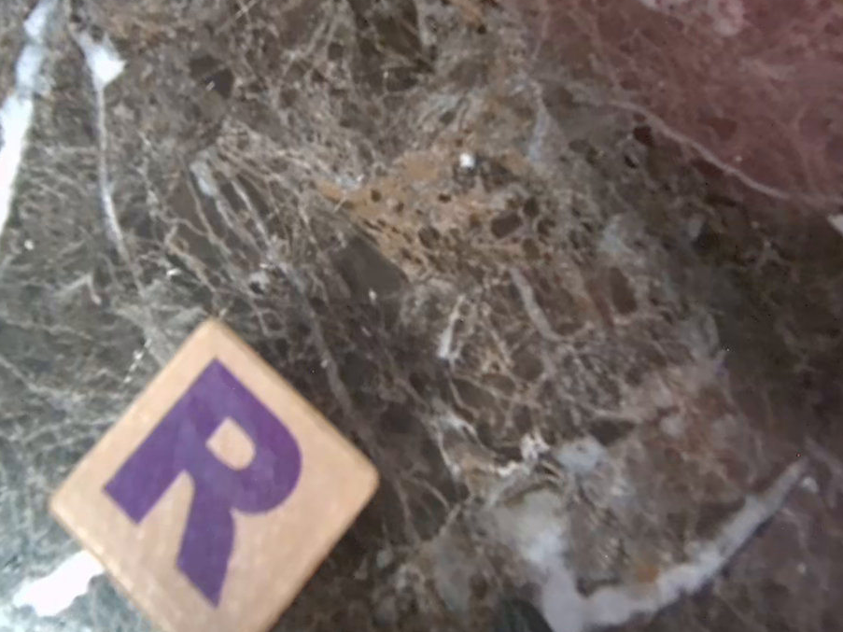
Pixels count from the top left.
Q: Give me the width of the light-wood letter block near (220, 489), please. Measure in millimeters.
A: Roughly 29 mm.
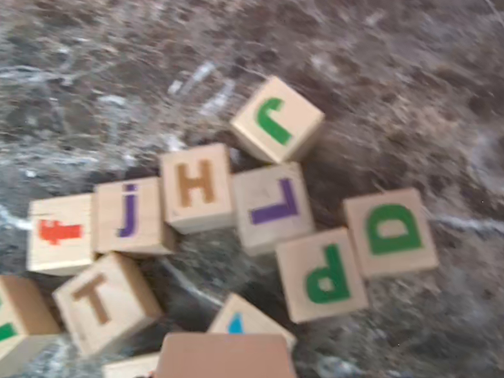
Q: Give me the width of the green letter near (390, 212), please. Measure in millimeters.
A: Roughly 20 mm.
